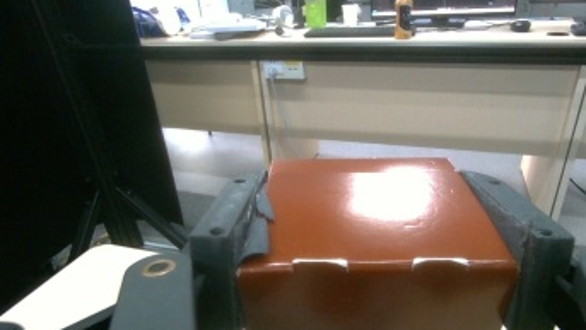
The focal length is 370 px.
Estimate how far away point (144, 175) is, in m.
1.354
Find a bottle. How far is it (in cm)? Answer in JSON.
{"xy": [404, 2], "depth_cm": 125.4}
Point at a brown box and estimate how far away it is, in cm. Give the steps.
Location: (376, 289)
Endpoints: (241, 267), (516, 267)
Size in the image = 516 − 241 = 275 px
Actual size ≈ 5.7 cm
Depth = focal length × actual size ÷ size in the image = 370 × 5.7 ÷ 275 = 7.7 cm
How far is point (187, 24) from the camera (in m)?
1.840
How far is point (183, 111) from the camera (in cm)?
170.5
